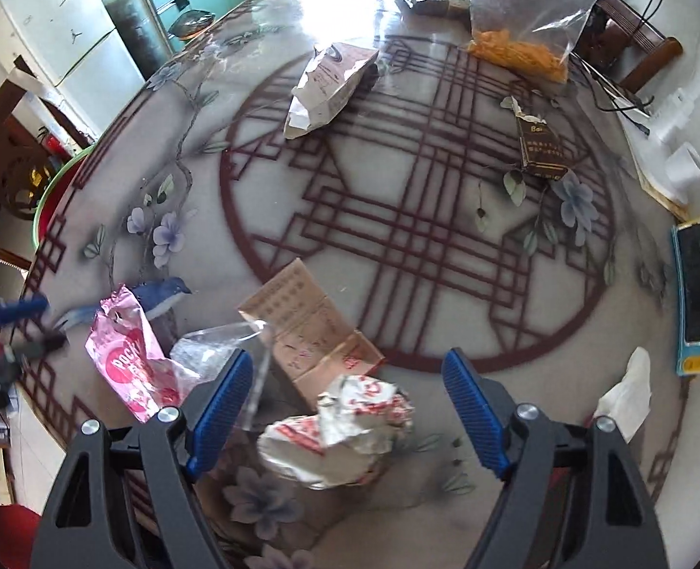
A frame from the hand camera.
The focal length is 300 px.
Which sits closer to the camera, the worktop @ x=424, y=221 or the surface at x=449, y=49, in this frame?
The worktop @ x=424, y=221.
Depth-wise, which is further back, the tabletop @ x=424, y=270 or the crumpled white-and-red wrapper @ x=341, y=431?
The tabletop.
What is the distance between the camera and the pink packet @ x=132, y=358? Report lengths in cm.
19.0 cm.
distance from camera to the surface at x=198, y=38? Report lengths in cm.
33.6 cm.
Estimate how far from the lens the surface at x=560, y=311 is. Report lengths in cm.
20.9 cm.
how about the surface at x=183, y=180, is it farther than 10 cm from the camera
Yes.
